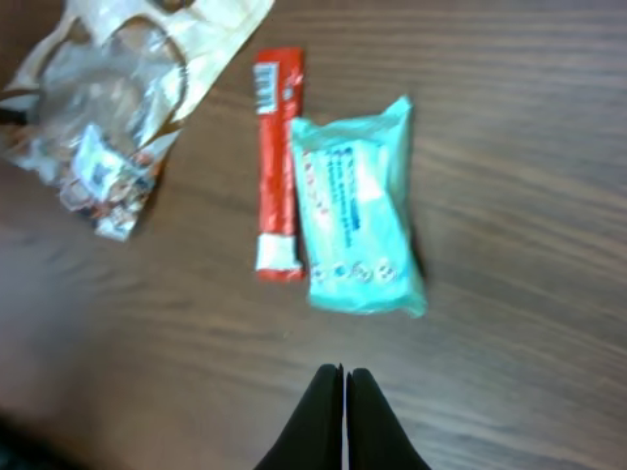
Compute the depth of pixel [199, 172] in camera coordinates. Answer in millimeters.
Close to 327mm.
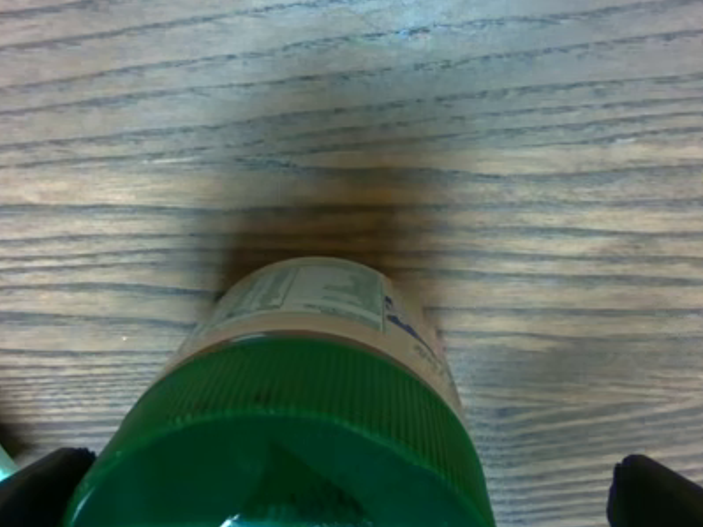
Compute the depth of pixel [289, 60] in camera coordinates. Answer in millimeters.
Close to 141mm.
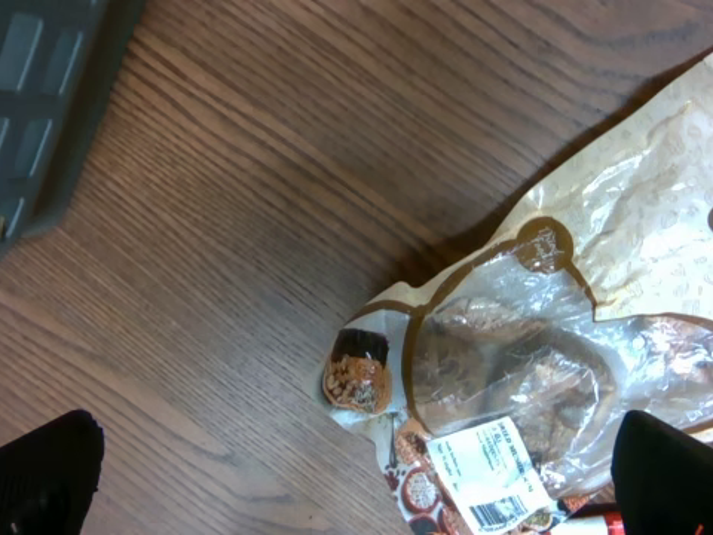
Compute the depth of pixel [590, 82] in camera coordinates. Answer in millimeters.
Close to 194mm.
